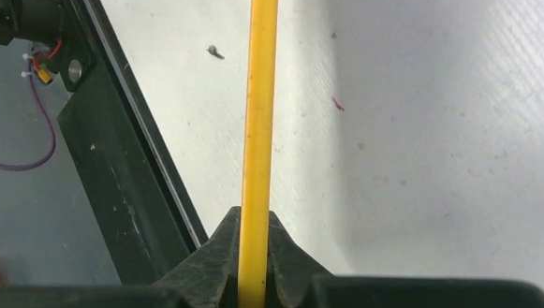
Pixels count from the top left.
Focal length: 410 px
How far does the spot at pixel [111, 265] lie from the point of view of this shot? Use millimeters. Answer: 524
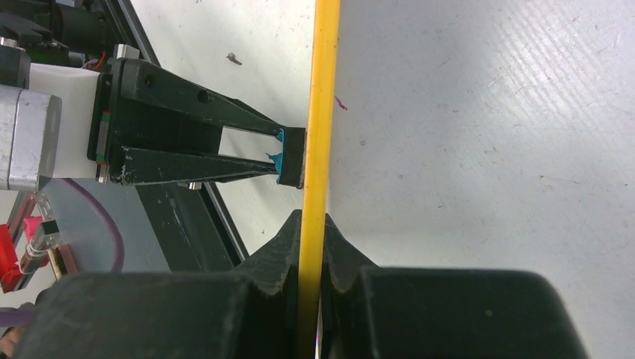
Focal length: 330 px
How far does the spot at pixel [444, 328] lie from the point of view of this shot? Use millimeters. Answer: 31
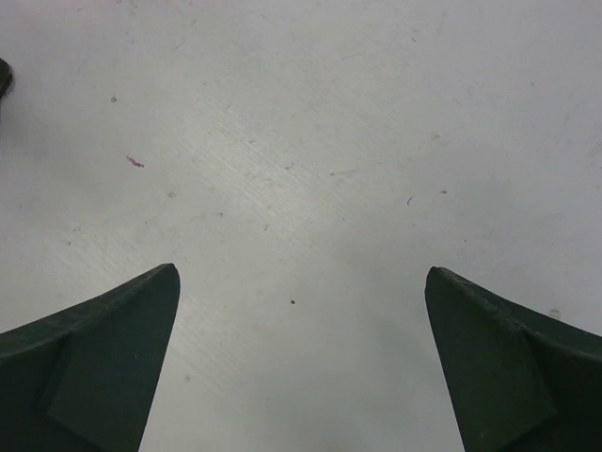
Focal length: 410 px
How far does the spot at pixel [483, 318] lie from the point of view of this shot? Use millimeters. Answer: 101
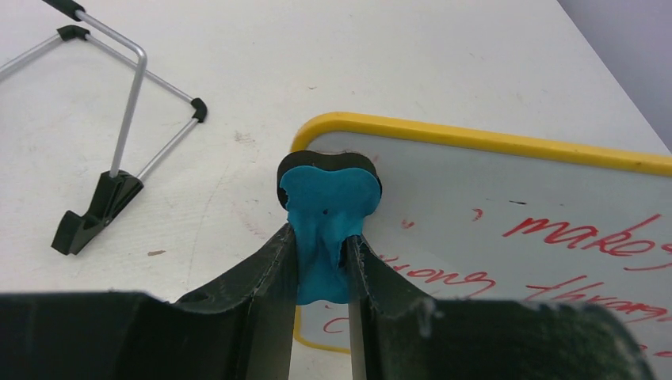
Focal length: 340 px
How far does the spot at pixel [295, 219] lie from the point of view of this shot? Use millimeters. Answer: 131
